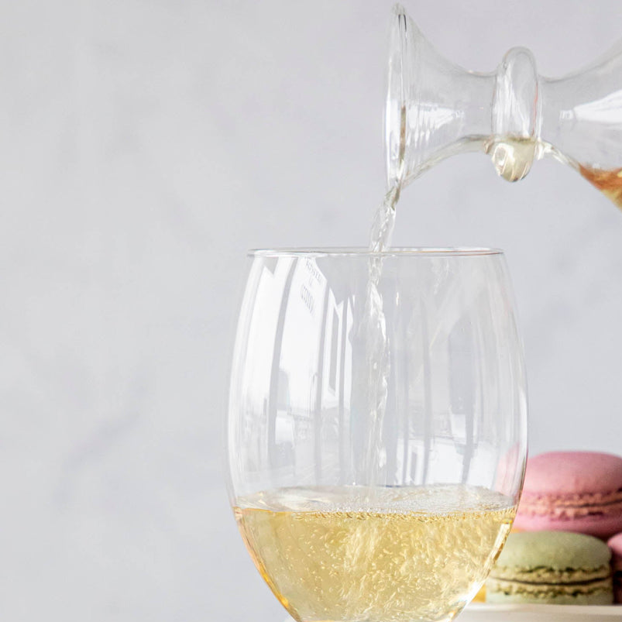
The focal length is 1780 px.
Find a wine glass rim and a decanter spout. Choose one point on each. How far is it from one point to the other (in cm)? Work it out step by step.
Wine glass rim: at (374, 253), depth: about 42.0 cm
Decanter spout: at (456, 108), depth: about 50.4 cm
Gap across the image: about 5.0 cm
Depth gap = 50.4 - 42.0 = 8.4 cm
Total distance = sqrt(gap across the image^2 + depth gap^2) = sqrt(5.0^2 + 8.4^2) = 9.8 cm
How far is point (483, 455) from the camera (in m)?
0.424
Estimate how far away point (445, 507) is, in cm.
42.8
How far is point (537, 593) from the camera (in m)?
0.615
